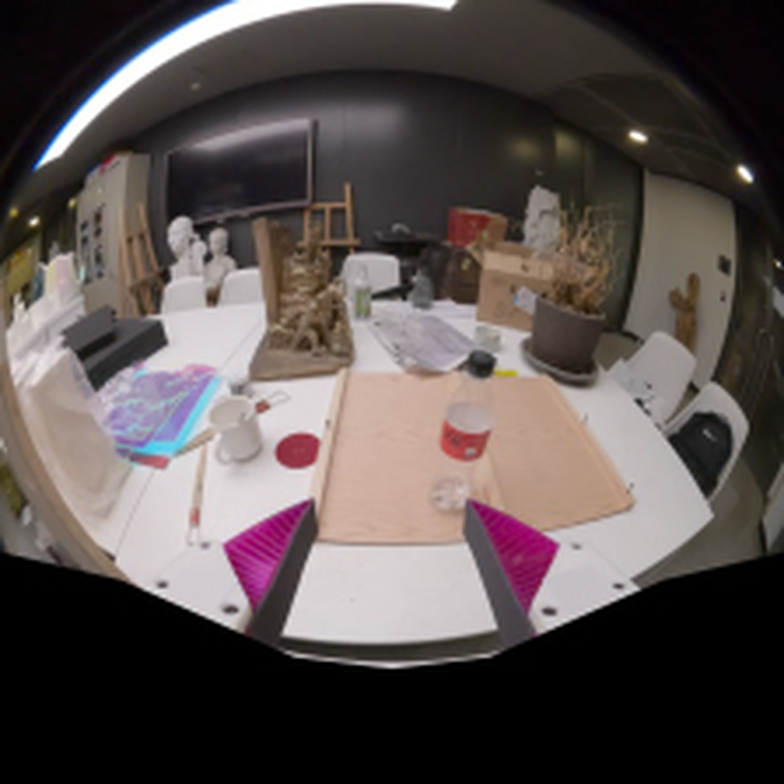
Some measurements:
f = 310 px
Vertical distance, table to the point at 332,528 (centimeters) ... 0.0
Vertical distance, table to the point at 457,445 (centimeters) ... 14.4
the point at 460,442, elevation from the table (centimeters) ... 14.9
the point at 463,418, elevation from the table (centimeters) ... 18.1
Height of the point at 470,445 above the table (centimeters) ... 14.7
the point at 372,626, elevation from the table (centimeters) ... 0.0
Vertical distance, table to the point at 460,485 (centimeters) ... 7.3
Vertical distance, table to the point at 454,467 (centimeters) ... 10.7
